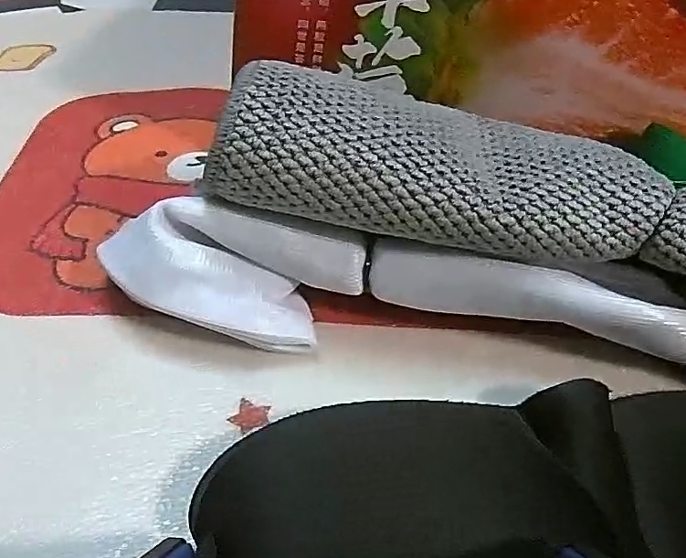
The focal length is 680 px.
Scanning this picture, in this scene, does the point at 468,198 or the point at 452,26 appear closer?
the point at 468,198

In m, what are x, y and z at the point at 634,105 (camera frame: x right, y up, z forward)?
(0.118, 0.074, 0.255)

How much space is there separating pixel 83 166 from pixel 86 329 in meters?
0.106

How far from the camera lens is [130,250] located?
204 mm

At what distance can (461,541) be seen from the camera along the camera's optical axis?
0.458 ft

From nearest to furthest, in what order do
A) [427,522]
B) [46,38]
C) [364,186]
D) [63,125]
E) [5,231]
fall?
[427,522], [364,186], [5,231], [63,125], [46,38]

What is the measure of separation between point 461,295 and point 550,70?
4.33 inches

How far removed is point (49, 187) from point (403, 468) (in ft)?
0.653

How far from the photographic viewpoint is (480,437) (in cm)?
16.5

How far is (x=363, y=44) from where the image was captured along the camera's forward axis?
0.255 m

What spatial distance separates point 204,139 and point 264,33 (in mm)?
71

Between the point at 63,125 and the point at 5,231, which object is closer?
the point at 5,231

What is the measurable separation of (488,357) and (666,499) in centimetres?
8.3

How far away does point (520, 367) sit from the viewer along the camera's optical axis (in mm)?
215

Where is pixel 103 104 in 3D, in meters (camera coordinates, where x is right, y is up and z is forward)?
(-0.124, 0.093, 0.332)

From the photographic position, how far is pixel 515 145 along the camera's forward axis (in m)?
0.206

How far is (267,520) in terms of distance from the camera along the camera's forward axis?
14.5 cm

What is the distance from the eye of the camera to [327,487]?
152mm

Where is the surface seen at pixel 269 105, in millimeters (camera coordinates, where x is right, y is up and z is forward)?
(-20, 48, 184)

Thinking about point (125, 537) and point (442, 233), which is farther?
point (442, 233)

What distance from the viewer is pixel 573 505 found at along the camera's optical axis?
146mm

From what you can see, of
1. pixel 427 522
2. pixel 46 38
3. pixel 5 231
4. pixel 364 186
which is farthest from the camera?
pixel 46 38

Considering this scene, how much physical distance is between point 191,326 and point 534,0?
0.563 feet
